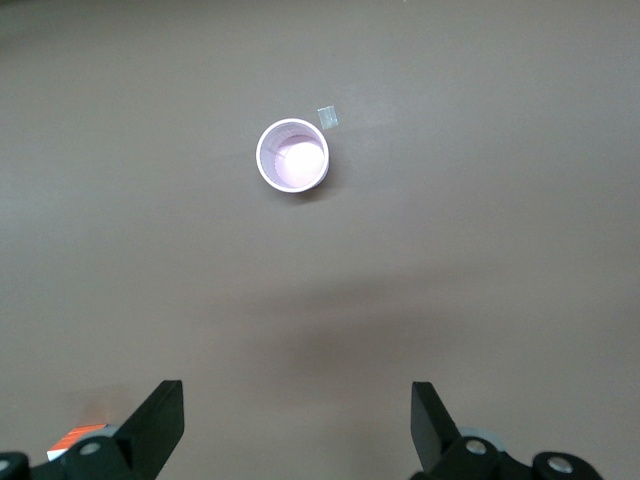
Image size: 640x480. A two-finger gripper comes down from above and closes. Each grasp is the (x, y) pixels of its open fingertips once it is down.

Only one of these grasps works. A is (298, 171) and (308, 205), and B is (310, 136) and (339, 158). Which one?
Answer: A

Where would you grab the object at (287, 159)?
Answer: [[266, 187], [332, 177]]

